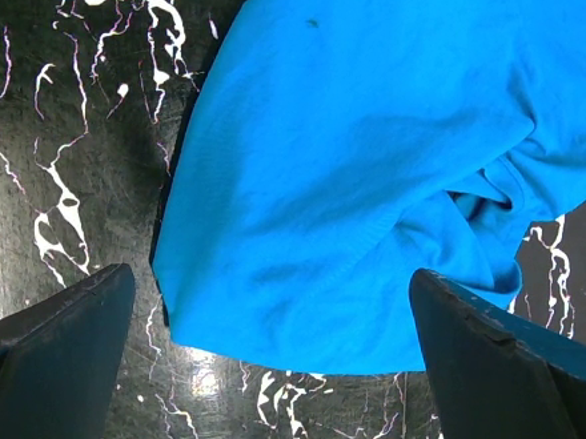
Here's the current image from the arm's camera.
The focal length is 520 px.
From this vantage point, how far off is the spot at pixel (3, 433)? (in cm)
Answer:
Approximately 7.8 centimetres
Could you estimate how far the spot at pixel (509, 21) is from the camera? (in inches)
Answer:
Approximately 13.4 inches
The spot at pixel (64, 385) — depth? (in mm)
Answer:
Approximately 100 millimetres
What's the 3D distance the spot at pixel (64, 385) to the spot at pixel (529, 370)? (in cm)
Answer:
Approximately 8.4 centimetres
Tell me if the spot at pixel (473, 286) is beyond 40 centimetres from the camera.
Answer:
No
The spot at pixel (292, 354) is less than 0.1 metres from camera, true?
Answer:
No
